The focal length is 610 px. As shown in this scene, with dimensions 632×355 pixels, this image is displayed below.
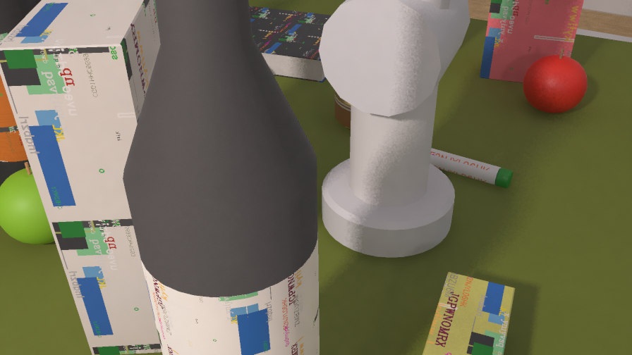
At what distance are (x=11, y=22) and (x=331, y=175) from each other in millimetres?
274

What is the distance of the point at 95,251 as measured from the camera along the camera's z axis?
347mm

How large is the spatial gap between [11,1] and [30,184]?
14.0cm

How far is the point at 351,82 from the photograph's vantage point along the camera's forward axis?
406 millimetres

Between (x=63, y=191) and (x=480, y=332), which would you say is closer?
(x=63, y=191)

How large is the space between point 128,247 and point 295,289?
5.54 inches

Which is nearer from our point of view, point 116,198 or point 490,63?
point 116,198

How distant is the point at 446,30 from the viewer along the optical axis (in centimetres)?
38.6

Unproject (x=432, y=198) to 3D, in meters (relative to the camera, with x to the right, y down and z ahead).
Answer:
(0.091, 0.016, 0.477)

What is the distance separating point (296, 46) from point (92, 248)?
46.5 centimetres

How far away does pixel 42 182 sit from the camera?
0.319 m

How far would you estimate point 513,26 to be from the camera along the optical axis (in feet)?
2.275

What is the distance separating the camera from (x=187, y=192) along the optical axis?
0.210 m

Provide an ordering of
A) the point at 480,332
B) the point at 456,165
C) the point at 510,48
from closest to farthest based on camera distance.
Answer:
1. the point at 480,332
2. the point at 456,165
3. the point at 510,48

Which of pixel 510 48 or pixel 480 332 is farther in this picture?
pixel 510 48

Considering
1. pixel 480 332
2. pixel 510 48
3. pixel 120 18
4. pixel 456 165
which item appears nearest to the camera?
pixel 120 18

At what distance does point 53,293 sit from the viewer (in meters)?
0.445

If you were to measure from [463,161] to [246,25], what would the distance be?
15.18 inches

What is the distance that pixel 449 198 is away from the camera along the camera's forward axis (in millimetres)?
478

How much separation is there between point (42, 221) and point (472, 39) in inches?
24.06

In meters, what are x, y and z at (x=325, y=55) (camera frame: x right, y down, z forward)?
(0.006, -0.081, 0.403)

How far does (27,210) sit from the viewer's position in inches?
17.89

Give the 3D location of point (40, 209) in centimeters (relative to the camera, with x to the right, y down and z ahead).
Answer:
(-20.6, 2.4, 45.7)
